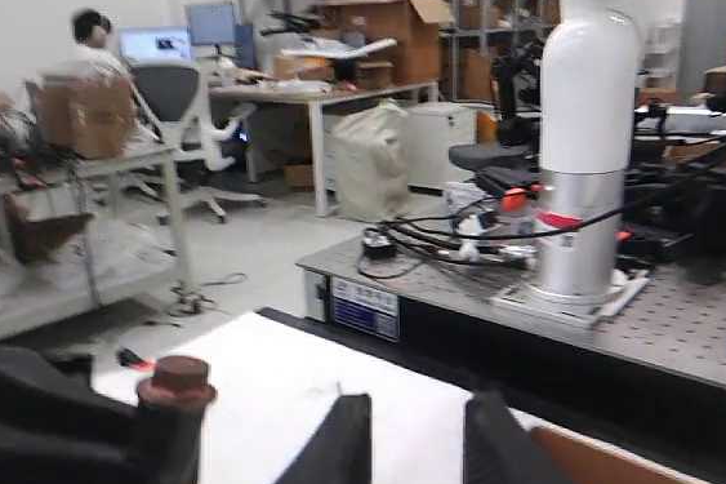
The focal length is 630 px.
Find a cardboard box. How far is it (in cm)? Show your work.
Pixel: (85, 116)
Endpoints: (83, 80), (86, 158)
Span in the image = √((86 − 83)² + (158 − 80)²) = 78 px
True span ≈ 26.1 cm
Depth = focal length × true span / span in the image = 630 × 26.1 / 78 = 210.8 cm
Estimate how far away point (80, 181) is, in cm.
220.9
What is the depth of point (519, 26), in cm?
474.6
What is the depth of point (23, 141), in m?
2.189
